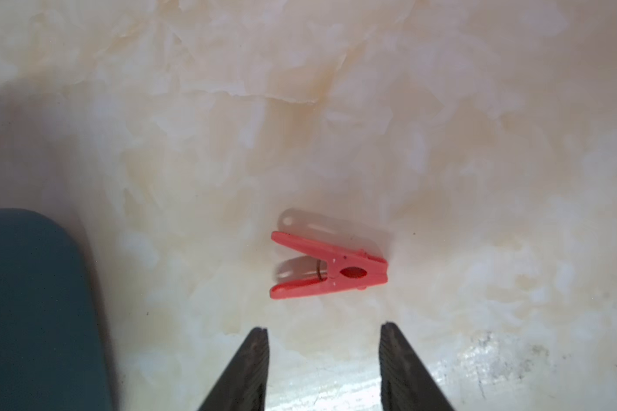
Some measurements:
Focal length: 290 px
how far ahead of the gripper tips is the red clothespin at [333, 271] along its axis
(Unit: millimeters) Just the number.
42

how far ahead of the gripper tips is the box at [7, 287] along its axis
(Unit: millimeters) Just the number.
22

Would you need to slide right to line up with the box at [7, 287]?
no

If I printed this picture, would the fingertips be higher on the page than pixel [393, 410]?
yes

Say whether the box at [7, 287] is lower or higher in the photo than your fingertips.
higher

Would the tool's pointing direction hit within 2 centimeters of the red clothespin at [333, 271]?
yes

